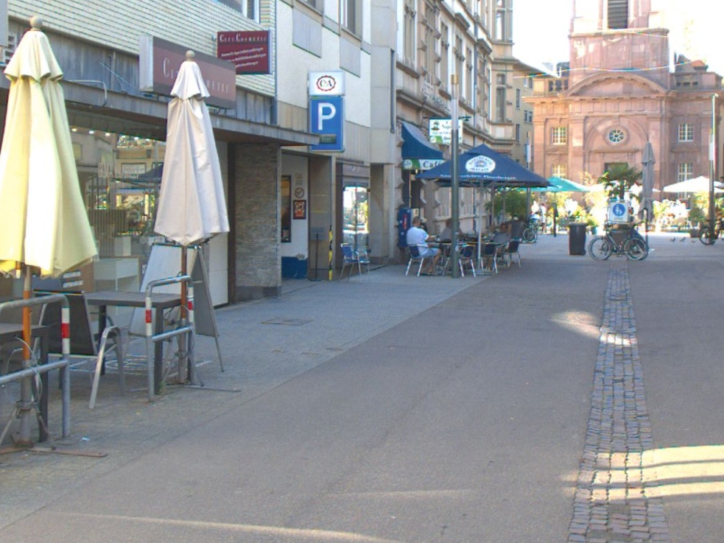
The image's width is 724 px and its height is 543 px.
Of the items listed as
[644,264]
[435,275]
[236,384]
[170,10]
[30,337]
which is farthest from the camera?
[644,264]

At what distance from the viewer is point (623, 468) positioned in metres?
7.62

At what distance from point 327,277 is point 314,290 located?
2.76m

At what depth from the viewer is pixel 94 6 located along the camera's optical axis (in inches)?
528

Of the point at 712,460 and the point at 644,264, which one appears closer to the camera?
the point at 712,460

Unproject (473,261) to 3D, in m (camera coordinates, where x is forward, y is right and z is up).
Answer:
(30.66, 2.88, 0.26)

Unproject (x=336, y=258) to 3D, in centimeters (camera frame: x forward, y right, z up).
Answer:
(2583, -55, 28)

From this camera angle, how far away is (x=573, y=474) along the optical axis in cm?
729

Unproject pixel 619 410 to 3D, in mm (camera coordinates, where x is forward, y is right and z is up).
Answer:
(9967, 2145, -1107)

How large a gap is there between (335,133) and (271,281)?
3.76 m

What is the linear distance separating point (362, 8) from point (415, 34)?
25.1ft

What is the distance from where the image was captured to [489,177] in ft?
91.6

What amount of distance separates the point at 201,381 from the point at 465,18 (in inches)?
1426

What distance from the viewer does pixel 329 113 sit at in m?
23.2

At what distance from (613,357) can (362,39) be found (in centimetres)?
1598

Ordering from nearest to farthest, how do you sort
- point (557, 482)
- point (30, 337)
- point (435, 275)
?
point (557, 482)
point (30, 337)
point (435, 275)

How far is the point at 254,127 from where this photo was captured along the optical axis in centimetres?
1705

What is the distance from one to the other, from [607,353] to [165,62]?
6113mm

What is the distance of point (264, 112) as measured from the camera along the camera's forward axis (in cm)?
2028

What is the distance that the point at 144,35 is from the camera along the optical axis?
1487 centimetres

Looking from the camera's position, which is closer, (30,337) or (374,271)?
(30,337)

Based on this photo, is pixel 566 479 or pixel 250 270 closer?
pixel 566 479

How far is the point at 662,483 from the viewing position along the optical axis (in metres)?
7.13
